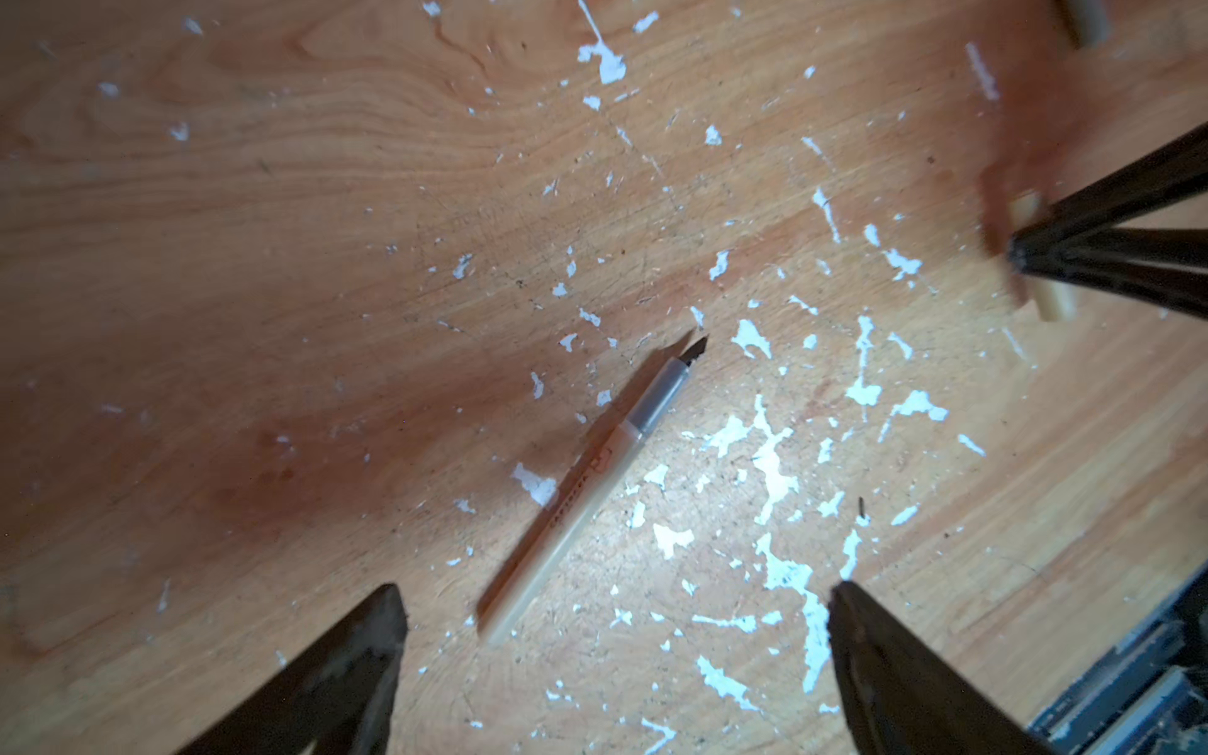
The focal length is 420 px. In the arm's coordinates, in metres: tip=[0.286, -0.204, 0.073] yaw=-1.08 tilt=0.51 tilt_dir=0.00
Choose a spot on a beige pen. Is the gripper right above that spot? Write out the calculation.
Beige pen: at (589, 497)
Going straight down, the gripper lands at: (571, 518)
Offset right in the picture: about 0.006 m
Offset up in the picture: about 0.006 m
Picture right, in the arm's axes = (cos(yaw), sin(yaw)) = (cos(-1.08), sin(-1.08)) = (0.471, -0.882)
Picture up, in the arm's axes = (-sin(yaw), cos(yaw)) = (0.882, 0.471)
Move = offset right * picture right + offset up * picture up = 0.006 * (0.471, -0.882) + 0.006 * (0.882, 0.471) = (0.008, -0.002) m
New position = tip + move = (0.286, -0.204) + (0.008, -0.002) = (0.294, -0.206) m
Distance to move = sqrt(0.008^2 + (-0.002)^2) = 0.008 m
Lined up (within 0.02 m)? 0.008 < 0.02, so yes
